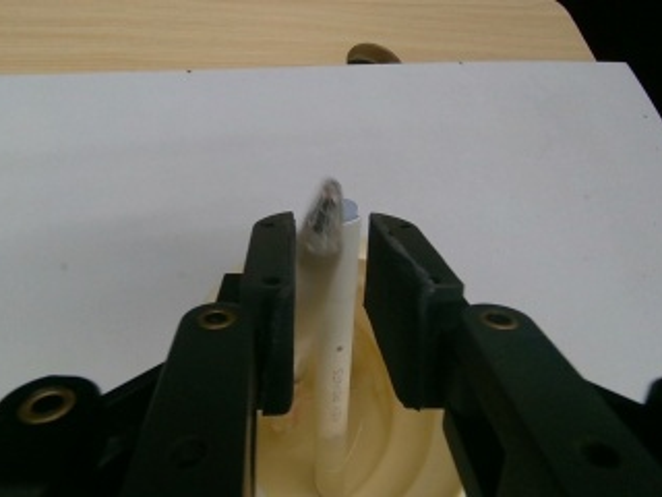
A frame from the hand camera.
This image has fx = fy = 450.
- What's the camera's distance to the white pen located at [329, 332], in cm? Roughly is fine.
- Along the camera's viewing axis, the white pen located at [329, 332] is 13 cm out.
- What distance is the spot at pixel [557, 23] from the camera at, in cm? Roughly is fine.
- The estimated depth of the spot at pixel [557, 23] from the camera is 44 cm.
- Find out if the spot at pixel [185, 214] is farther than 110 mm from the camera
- yes
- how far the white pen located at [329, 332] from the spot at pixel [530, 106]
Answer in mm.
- Going straight from the white pen located at [329, 332] to the spot at pixel [530, 106] covers 300 mm.
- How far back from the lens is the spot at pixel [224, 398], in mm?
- The spot at pixel [224, 398] has a depth from the camera of 58 mm.
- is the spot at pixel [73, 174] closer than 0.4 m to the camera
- yes
